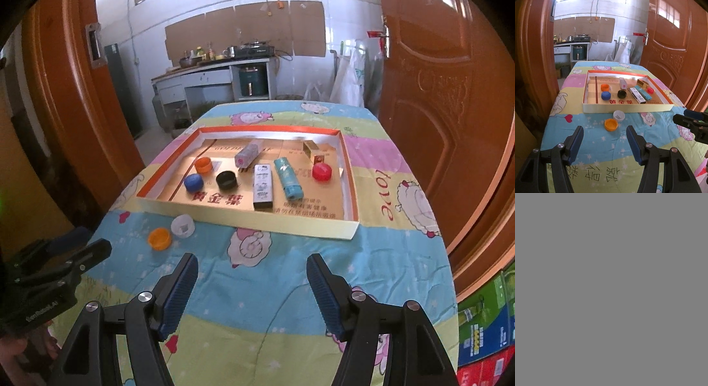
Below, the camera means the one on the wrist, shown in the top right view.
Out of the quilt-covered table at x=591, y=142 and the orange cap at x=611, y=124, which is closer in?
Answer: the quilt-covered table
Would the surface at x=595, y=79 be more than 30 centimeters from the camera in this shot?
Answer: Yes.
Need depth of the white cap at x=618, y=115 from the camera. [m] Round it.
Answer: The camera is 0.22 meters from the white cap at x=618, y=115.
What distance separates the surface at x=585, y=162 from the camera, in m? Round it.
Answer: The surface at x=585, y=162 sits about 0.13 meters away.
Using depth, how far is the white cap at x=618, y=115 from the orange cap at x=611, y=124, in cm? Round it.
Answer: About 3 centimeters.
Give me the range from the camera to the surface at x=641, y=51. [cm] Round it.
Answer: The depth is 149 centimeters.
